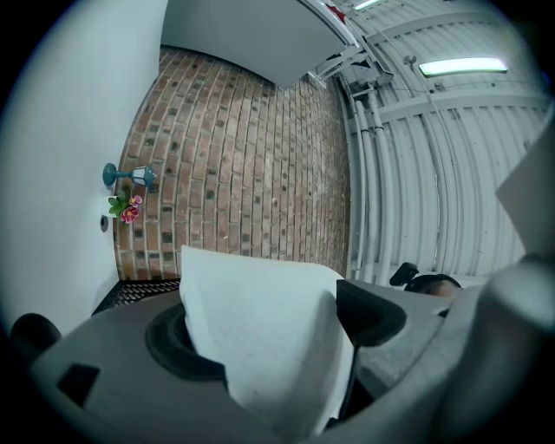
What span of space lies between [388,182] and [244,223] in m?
1.304

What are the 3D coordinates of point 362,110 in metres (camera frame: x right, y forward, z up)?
(0.982, 1.114, 1.280)

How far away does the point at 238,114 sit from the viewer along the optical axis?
57.2 centimetres

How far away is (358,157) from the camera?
1.402 m

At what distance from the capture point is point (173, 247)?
17.18 inches

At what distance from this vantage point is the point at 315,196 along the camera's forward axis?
3.122ft

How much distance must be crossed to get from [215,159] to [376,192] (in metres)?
1.375

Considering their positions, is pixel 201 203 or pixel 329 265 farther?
pixel 329 265

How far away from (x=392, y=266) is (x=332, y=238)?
3.065 feet

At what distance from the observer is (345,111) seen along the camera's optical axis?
1.414m

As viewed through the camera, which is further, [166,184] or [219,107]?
[219,107]

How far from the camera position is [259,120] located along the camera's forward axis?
65.2 cm

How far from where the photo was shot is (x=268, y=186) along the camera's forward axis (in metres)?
0.704

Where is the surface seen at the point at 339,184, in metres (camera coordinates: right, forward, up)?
(0.588, 1.191, 0.343)

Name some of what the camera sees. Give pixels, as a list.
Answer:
- white shade (268, 347)

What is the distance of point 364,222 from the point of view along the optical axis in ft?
3.909

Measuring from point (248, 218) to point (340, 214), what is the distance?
0.933 meters

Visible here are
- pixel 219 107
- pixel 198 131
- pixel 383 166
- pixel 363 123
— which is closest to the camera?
pixel 198 131
